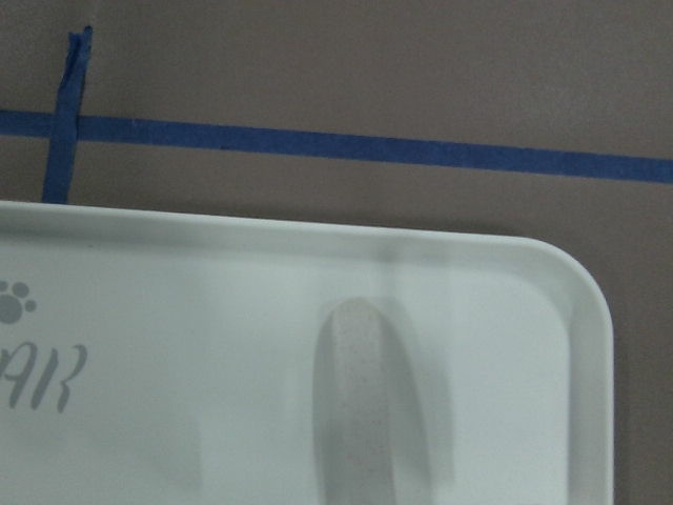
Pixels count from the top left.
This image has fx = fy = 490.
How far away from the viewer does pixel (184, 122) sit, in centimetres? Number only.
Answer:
18.9
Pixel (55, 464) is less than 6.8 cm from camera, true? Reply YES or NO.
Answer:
NO.
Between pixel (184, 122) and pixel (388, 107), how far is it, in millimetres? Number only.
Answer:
79
